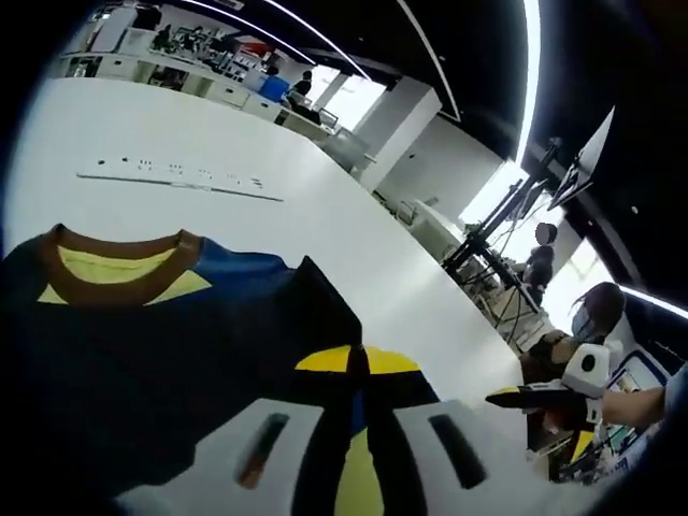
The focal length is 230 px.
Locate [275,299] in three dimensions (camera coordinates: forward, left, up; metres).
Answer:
(0.159, 0.059, -0.035)

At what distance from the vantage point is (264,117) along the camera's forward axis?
1.784 m

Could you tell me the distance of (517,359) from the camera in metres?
0.458

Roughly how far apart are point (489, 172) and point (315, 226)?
4705mm

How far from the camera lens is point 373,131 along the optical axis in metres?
3.778

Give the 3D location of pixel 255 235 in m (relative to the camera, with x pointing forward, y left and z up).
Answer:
(0.210, 0.099, 0.017)

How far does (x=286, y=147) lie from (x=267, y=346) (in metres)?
0.547

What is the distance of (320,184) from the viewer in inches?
18.25

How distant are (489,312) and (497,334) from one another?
1.009 metres

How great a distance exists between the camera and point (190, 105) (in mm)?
368

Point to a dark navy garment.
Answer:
(161, 355)

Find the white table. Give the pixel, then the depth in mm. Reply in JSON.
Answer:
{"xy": [215, 129], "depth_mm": 348}

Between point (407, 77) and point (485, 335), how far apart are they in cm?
465.2

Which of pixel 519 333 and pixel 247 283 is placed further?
pixel 519 333

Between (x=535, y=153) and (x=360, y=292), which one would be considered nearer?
(x=360, y=292)

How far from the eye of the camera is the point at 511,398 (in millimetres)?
189

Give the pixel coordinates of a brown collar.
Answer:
(113, 282)

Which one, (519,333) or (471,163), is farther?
(471,163)

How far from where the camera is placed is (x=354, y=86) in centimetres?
479.6

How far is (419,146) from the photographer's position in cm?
440.4
